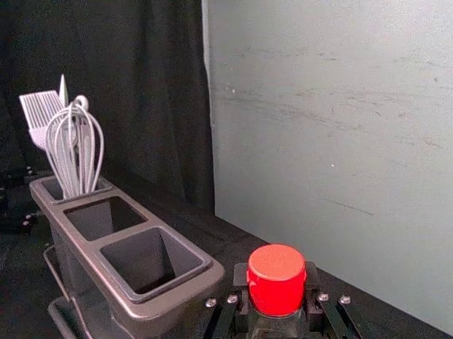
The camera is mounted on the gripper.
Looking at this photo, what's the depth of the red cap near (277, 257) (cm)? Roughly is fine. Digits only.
14
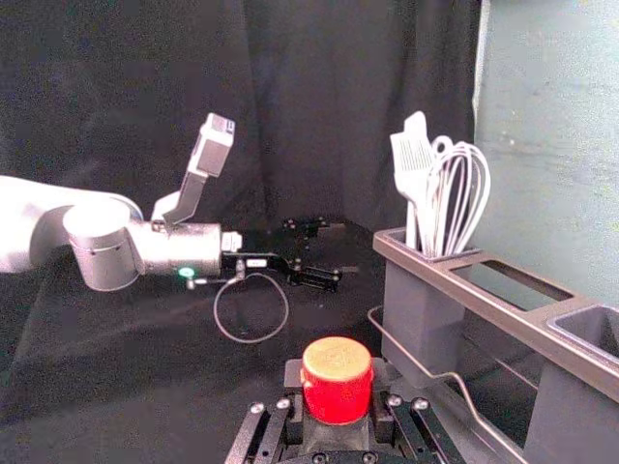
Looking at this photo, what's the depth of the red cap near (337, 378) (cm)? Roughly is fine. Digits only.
12
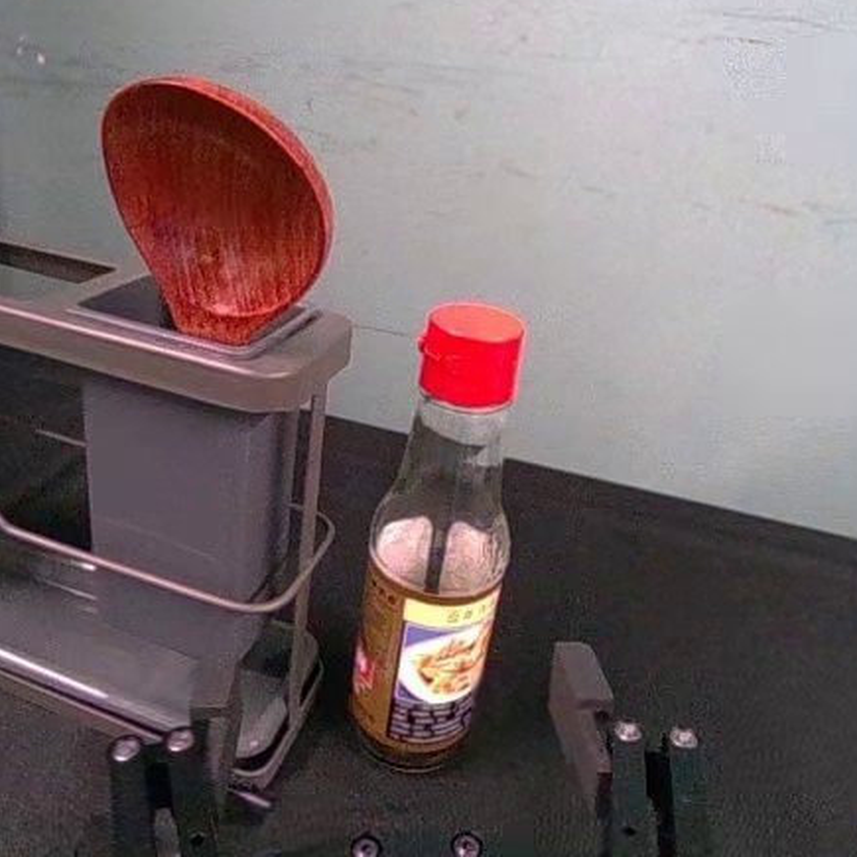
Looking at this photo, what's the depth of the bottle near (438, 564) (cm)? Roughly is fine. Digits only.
24
